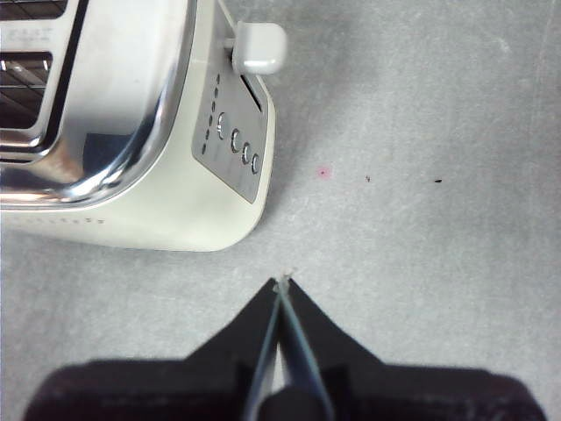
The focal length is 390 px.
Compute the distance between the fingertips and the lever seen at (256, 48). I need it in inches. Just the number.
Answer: 5.4
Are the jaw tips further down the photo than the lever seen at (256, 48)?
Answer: yes
